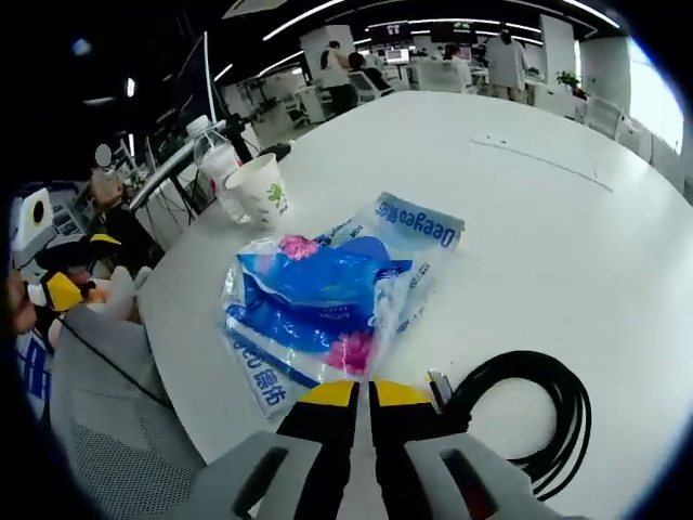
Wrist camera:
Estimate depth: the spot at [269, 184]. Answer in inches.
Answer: 9.3 in
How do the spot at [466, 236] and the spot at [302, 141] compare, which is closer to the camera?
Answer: the spot at [466, 236]
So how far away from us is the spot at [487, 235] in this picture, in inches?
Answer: 7.6 in
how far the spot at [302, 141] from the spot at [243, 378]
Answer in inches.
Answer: 21.9 in
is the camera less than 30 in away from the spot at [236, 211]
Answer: yes
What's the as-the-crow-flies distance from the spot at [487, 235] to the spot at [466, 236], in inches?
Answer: 0.9 in
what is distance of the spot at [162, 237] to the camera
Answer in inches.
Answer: 47.5 in
